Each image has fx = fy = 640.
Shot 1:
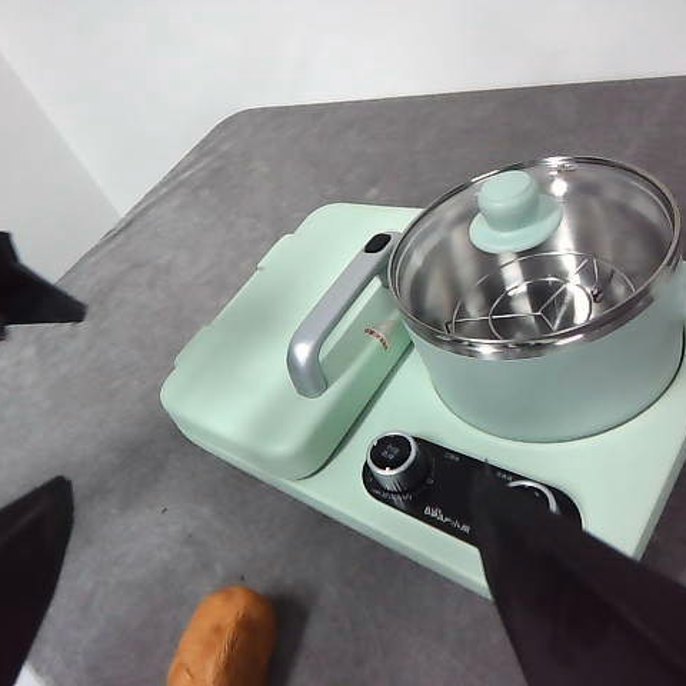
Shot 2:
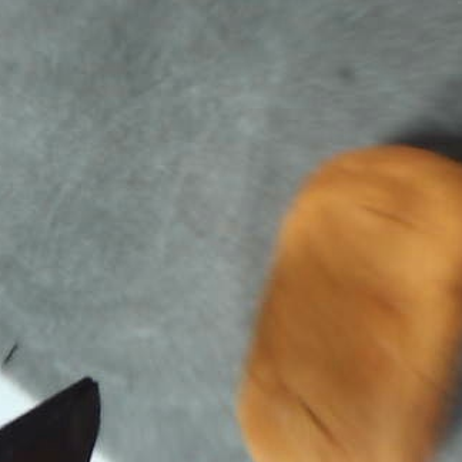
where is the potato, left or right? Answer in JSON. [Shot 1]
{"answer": "left"}
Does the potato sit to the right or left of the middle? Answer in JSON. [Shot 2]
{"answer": "right"}
